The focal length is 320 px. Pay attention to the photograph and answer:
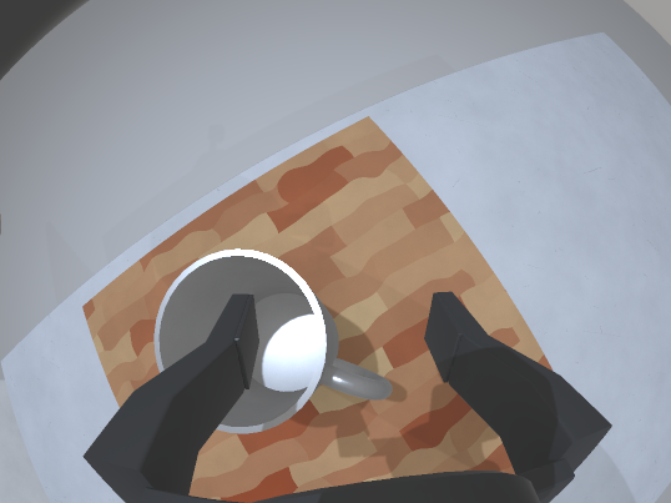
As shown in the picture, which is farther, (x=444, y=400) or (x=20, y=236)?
(x=20, y=236)

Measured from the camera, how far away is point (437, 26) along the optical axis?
1.419 metres

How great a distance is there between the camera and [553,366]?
214 mm

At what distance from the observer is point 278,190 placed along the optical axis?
0.269 meters

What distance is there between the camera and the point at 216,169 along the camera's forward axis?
121.5cm

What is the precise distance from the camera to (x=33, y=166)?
4.508 ft

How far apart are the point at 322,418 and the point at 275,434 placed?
4.0 cm

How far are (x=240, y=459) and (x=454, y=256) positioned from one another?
23.7cm

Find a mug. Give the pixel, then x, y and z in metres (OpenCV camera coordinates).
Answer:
[277, 333], at (-0.043, 0.062, 0.231)

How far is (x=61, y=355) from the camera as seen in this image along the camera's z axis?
238mm

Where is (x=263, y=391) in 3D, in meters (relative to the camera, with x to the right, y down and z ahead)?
(-0.050, 0.097, 0.205)

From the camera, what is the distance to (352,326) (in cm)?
23.4

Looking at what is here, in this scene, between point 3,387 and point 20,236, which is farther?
point 20,236

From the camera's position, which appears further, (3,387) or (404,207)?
(3,387)

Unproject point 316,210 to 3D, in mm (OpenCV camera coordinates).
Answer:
(-16, -34, 262)

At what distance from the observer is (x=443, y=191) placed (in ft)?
0.859

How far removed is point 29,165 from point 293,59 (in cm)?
186.5

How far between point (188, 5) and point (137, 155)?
4.561ft
